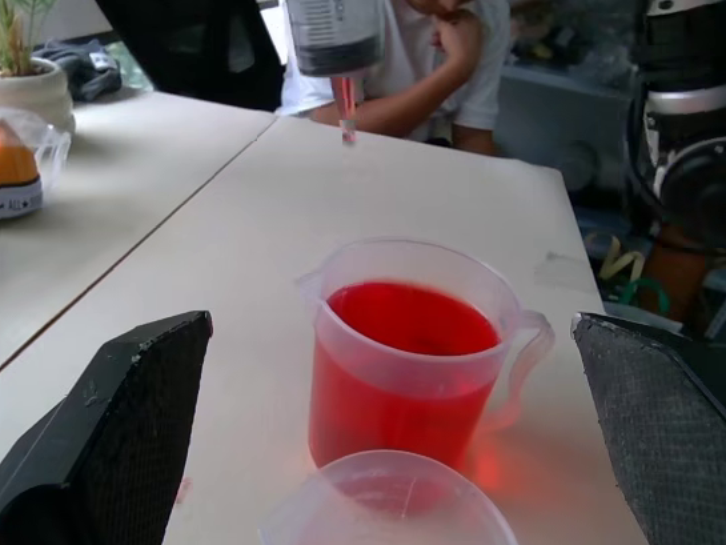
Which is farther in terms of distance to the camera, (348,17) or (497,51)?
(497,51)

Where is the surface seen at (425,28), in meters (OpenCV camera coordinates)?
(0.111, -0.437, 0.957)

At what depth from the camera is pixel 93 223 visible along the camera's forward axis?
422mm

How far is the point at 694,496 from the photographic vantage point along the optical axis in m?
0.067

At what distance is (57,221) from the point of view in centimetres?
41.5

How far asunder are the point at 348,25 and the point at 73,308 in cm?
24.4

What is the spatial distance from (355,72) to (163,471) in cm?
24.1

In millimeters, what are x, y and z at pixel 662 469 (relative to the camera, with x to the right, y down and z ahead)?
(42, 28, 73)

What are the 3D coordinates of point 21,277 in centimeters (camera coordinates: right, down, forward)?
(-23.6, 0.4, 35.1)

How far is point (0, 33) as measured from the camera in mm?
464

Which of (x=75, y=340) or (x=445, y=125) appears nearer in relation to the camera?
(x=75, y=340)

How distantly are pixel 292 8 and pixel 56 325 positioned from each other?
234 millimetres

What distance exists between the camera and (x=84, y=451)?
2.23 inches

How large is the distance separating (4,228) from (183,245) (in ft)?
0.452

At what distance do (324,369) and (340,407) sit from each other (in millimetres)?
17

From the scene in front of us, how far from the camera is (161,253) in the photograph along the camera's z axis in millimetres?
402

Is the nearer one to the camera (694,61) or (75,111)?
(694,61)

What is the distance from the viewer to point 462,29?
906 millimetres

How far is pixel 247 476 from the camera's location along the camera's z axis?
0.249m

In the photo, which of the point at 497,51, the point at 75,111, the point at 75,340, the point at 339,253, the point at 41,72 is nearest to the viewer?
the point at 339,253

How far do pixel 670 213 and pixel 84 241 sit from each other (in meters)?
0.399

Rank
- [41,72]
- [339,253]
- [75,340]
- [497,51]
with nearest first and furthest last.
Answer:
[339,253] < [75,340] < [41,72] < [497,51]

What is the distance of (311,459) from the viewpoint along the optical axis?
26.5 cm
